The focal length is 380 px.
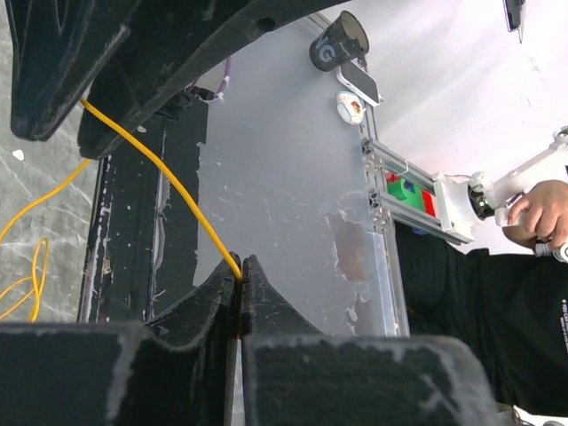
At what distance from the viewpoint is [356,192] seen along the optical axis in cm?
73.7

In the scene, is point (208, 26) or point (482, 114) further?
point (482, 114)

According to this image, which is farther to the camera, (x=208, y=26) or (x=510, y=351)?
(x=510, y=351)

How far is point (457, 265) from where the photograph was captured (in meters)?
1.015

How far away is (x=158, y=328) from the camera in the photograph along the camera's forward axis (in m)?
0.075

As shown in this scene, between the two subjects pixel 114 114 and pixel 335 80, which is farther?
pixel 335 80

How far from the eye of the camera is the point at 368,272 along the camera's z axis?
68.9 cm

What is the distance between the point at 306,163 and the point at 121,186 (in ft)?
1.082

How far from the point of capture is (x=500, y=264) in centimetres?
100.9

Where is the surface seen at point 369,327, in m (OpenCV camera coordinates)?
(0.141, 0.189, 0.644)

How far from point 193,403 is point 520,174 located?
984 mm

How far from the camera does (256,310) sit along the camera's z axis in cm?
8.8

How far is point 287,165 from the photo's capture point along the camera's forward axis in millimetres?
611

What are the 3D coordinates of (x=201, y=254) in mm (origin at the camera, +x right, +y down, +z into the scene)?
(-98, 49, 446)

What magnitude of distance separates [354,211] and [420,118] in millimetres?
1073

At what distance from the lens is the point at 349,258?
0.657m

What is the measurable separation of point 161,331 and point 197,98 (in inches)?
19.32

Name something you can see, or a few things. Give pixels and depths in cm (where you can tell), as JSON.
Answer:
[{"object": "thin yellow cable", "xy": [182, 190]}, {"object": "black shirt", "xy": [540, 311], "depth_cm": 88.0}]
